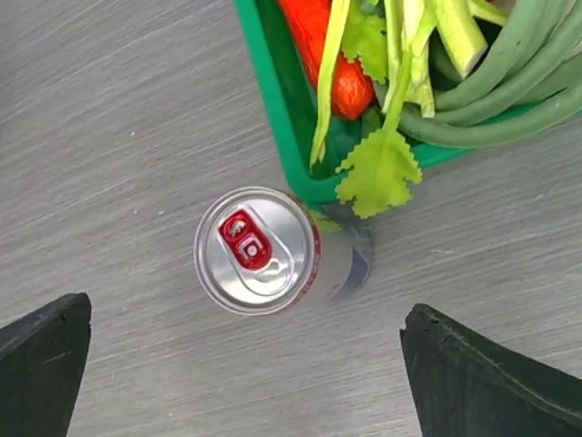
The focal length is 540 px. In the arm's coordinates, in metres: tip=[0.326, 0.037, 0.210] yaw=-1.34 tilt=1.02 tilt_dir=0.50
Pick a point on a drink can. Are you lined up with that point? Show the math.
Drink can: pixel (268, 253)
Spot straight below the gripper: (375, 301)
Gap right in the image ≈ -0.016 m
Gap up in the image ≈ 0.020 m
Image right, in the arm's axes = (cos(yaw), sin(yaw)) = (cos(-1.34), sin(-1.34)) = (0.229, -0.973)
Image up, in the arm's axes = (-sin(yaw), cos(yaw)) = (0.973, 0.229)
Move = gap right * image right + gap up * image up = -0.016 * (0.229, -0.973) + 0.020 * (0.973, 0.229) = (0.016, 0.020) m
Target = tip + move = (0.326, 0.037) + (0.016, 0.020) = (0.342, 0.057) m
Distance to move = sqrt(0.016^2 + 0.020^2) = 0.026 m
Lined up (within 0.02 m)? 0.026 >= 0.02, so no
